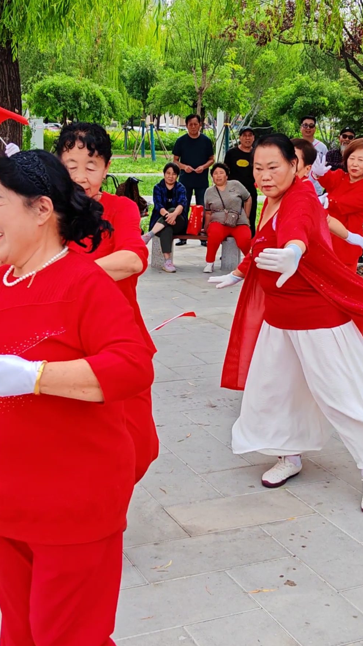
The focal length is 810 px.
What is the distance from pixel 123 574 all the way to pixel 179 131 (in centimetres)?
5216

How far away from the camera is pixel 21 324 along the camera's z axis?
1.93m

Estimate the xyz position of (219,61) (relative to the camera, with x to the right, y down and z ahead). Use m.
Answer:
(1.23, -8.55, 26.70)

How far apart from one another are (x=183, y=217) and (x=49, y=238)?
8.93m

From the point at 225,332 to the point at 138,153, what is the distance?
33.9m

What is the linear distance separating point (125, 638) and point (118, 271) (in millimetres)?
1310

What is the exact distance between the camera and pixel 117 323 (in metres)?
1.90

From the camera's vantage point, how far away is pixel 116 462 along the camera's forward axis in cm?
202

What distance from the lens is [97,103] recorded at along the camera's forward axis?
29.2 m

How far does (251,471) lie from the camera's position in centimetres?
442

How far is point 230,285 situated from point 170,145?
132ft

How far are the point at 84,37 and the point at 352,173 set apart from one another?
4.78m

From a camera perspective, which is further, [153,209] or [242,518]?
[153,209]

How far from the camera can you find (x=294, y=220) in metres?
3.66

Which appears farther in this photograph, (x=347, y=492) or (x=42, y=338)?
(x=347, y=492)

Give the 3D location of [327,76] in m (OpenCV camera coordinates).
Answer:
(6.99, -11.80, 39.03)

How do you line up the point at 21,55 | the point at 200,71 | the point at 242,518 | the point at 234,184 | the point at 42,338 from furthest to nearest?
the point at 21,55, the point at 200,71, the point at 234,184, the point at 242,518, the point at 42,338

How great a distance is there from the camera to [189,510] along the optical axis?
393cm

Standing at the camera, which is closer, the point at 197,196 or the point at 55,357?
the point at 55,357

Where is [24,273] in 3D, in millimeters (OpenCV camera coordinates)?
(-386, -121, 1998)

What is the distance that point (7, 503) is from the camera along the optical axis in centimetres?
196

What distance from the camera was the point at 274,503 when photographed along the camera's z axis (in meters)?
4.03

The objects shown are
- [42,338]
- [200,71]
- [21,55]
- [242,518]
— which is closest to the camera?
[42,338]
